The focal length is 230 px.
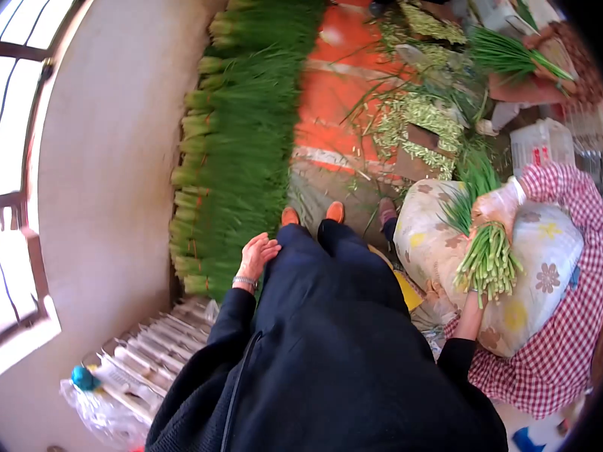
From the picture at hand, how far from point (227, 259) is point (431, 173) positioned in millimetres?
1160

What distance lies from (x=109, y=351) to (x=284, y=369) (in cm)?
82.5

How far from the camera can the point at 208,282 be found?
1175mm

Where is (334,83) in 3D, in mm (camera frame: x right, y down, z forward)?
(199, -783, 1089)

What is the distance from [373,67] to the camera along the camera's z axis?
105.5 centimetres

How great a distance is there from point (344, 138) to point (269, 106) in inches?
16.78

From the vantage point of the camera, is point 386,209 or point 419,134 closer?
point 419,134

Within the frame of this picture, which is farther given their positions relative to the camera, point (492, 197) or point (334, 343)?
point (492, 197)

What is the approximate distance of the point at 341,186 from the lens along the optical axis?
4.048 ft

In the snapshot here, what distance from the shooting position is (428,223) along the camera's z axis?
2.440ft

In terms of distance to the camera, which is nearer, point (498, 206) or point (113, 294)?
point (498, 206)

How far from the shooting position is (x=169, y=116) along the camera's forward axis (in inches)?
36.71

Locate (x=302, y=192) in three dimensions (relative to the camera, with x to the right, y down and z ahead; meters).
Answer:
(0.006, -0.180, 1.238)

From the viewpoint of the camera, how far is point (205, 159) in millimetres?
1113

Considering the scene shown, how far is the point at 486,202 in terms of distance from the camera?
0.391 metres

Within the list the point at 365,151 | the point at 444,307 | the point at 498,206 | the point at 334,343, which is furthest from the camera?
the point at 365,151

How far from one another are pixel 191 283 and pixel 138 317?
0.379m

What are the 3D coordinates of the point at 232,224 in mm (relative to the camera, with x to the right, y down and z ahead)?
(-356, -8, 1163)

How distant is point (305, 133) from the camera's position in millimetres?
1170

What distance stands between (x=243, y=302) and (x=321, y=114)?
1.063 metres

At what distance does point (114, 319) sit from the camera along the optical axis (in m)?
0.612

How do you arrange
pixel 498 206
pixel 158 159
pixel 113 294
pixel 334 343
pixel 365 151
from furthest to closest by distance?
1. pixel 365 151
2. pixel 158 159
3. pixel 113 294
4. pixel 498 206
5. pixel 334 343

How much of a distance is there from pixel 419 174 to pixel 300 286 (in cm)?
98.4
